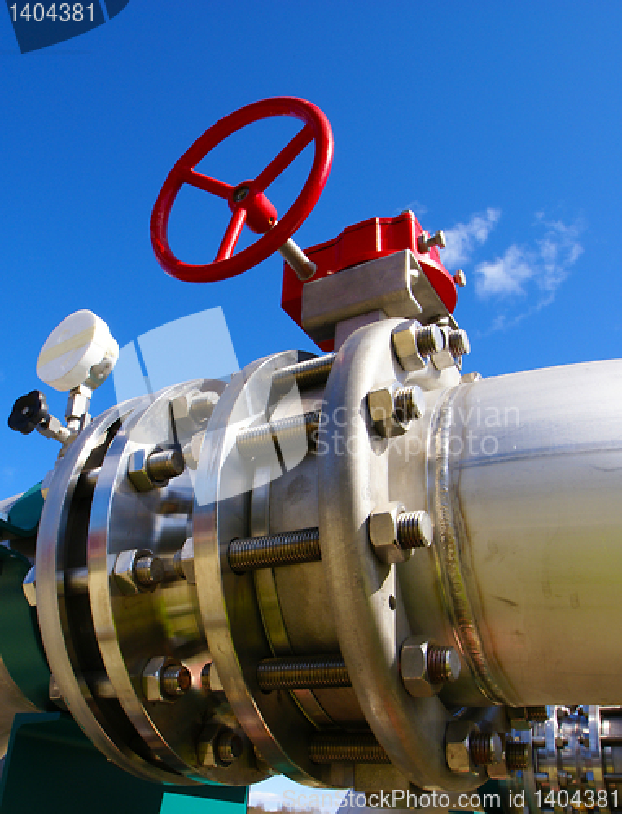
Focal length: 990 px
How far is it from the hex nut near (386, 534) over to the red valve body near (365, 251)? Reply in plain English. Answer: It comes to 0.434 meters.
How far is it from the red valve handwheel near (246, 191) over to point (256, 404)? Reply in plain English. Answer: It comes to 0.245 meters.
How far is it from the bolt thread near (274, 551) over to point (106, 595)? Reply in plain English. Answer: It comes to 0.147 meters.
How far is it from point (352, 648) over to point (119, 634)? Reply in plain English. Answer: It comes to 0.209 meters.
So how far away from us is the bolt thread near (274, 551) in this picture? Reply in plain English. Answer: Estimated at 0.731 meters.
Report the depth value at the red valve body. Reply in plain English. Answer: That's 1.025 meters.
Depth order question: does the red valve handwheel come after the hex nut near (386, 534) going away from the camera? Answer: Yep.
